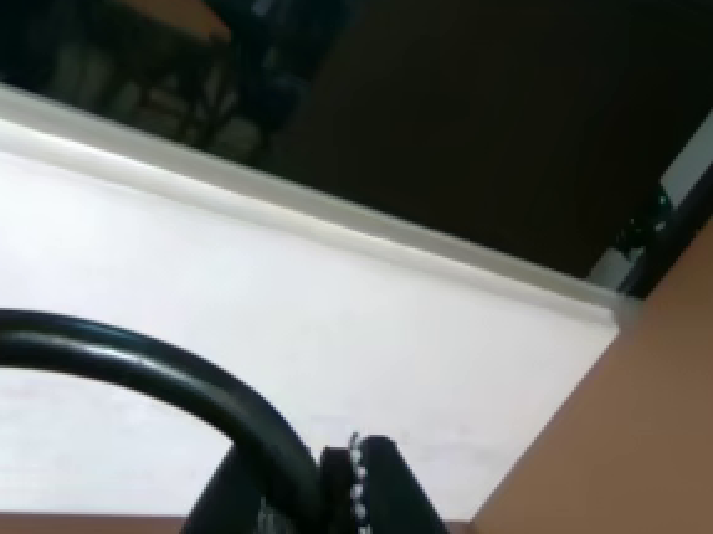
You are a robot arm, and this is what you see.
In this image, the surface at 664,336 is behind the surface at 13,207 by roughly 453mm.
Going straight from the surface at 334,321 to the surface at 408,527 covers 728mm.
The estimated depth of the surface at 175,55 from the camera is 620mm.
